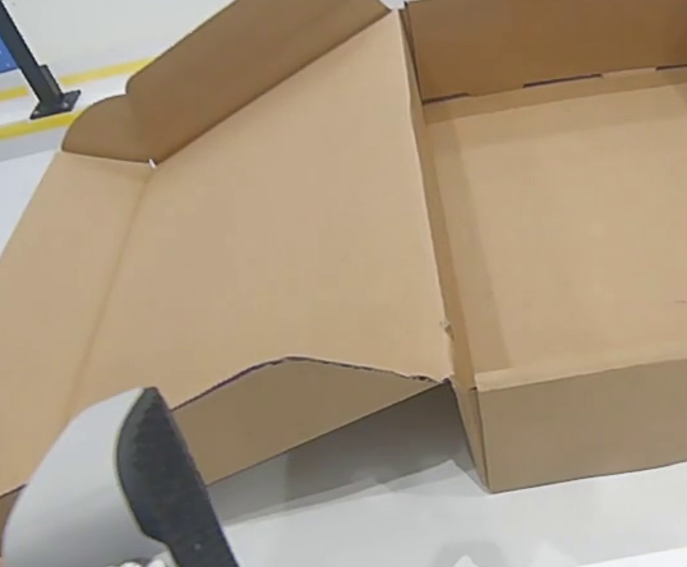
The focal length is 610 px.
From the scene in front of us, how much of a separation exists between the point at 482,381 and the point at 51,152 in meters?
1.876

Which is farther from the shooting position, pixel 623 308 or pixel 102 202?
pixel 102 202

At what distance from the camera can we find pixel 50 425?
1.012 feet

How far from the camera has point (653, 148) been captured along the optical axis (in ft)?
1.227

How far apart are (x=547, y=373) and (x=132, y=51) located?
202.4cm

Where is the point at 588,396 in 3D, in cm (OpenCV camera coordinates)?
(7.7, 3.5, 18.5)

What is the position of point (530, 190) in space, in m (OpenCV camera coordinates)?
(0.112, -0.056, 0.373)

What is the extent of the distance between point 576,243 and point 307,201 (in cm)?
14.6

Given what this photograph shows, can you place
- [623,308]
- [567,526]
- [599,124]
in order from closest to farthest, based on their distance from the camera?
[567,526] → [623,308] → [599,124]

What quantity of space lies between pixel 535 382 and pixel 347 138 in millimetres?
194

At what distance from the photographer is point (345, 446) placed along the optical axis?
0.854 feet

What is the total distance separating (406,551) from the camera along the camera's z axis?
0.217 m

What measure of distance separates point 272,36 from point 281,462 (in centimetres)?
28.9

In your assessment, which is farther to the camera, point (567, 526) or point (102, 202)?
point (102, 202)

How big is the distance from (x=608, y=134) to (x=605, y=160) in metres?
0.027

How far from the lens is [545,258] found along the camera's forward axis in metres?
0.331

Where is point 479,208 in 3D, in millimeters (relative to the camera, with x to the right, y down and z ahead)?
(81, -44, 373)

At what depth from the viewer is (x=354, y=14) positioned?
41.1 centimetres

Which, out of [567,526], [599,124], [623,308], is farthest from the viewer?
[599,124]

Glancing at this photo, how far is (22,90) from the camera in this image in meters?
1.972

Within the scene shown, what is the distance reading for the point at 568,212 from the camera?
1.155 ft

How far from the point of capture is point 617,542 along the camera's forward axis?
0.199m
